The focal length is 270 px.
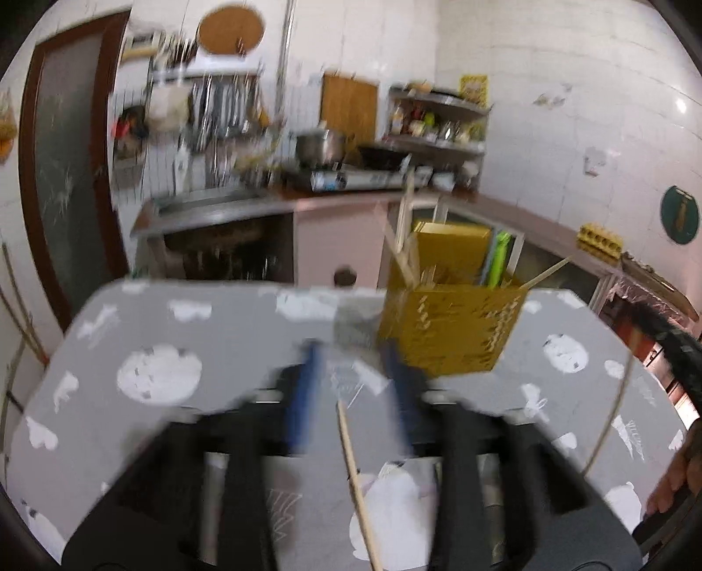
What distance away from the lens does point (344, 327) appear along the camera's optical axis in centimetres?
37.4

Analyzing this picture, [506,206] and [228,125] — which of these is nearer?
[228,125]

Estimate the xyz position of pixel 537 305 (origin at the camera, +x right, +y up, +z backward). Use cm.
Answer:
(38.1, -5.2, -46.0)

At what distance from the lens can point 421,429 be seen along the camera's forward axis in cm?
6.6

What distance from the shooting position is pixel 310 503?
16.7 centimetres

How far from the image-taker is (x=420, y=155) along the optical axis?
1.946 meters

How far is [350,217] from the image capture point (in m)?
1.230

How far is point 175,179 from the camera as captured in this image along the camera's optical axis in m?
1.068

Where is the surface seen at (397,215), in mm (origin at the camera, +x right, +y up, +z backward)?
(243, 340, -1387)

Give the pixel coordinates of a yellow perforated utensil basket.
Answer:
[452, 325]

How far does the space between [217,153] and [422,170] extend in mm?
1441

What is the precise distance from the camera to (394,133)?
1.724 metres

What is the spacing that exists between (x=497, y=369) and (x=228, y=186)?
53.58 inches

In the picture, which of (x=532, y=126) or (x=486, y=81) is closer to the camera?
(x=532, y=126)

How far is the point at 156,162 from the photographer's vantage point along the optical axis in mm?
1009

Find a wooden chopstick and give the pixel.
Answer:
(355, 479)

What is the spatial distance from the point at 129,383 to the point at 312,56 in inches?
68.38

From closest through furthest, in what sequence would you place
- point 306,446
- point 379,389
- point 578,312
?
point 306,446
point 379,389
point 578,312

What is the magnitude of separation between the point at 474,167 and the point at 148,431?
2123mm
